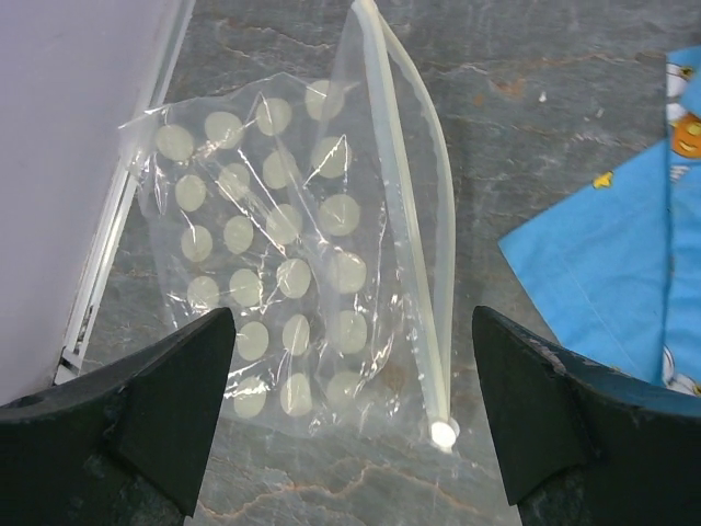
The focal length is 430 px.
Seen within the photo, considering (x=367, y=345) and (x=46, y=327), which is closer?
(x=367, y=345)

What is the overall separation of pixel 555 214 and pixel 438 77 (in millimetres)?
115

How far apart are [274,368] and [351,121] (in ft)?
0.617

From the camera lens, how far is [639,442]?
62 mm

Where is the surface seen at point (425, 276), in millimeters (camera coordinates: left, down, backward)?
(-33, 7, -209)

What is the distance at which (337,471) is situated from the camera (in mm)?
304

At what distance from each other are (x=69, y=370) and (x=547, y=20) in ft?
1.638

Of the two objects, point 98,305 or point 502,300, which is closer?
point 502,300

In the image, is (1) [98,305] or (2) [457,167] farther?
(1) [98,305]

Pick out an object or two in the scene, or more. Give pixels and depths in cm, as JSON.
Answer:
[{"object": "bag", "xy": [353, 318], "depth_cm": 29.8}, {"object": "zipper", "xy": [410, 230], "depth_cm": 20.3}]

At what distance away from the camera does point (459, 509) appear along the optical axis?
0.275m

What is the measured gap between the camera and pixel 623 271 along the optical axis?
0.790ft

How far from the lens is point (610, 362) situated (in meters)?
0.243

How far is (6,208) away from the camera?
1.174 feet

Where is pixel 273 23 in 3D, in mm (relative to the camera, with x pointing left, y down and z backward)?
(63, -178, -316)

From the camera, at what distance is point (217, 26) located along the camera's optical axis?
333 millimetres

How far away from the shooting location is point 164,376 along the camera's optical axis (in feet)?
0.313

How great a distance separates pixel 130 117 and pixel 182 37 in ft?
0.362
